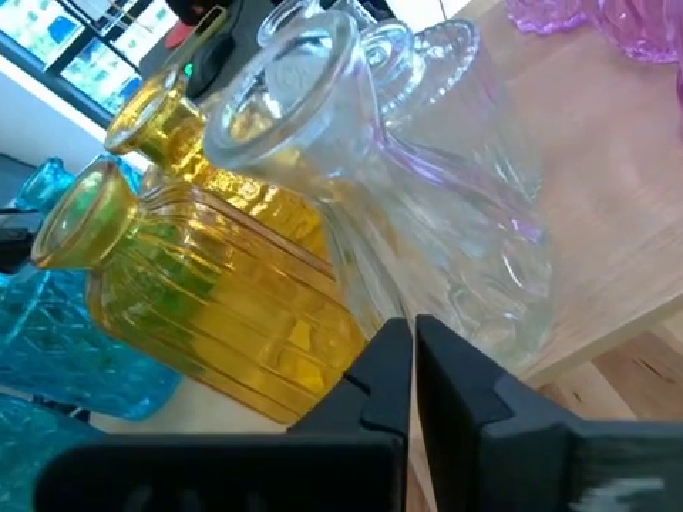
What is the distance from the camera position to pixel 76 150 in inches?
117.17

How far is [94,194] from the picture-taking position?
0.142 meters

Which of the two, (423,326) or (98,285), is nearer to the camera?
(423,326)

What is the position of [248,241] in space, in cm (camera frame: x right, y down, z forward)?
(-3.0, -0.5, 15.3)

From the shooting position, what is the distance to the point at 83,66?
2.783 meters

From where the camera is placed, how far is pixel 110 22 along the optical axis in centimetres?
255.9

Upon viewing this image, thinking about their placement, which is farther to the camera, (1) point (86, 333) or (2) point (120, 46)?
(2) point (120, 46)

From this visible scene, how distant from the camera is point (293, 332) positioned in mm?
164

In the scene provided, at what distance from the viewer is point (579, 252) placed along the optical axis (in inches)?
6.12

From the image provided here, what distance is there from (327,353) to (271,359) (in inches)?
0.85

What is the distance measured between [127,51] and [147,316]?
305.5cm

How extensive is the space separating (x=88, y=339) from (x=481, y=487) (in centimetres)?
21.5

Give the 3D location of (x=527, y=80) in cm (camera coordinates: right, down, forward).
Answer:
(8.8, -8.3, 21.4)

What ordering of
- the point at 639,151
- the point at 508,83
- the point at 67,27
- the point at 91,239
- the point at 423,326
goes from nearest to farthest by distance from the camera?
1. the point at 423,326
2. the point at 91,239
3. the point at 639,151
4. the point at 508,83
5. the point at 67,27

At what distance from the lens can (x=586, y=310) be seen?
5.65 inches

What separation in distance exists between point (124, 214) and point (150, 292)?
0.025 meters

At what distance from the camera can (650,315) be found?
5.27 inches
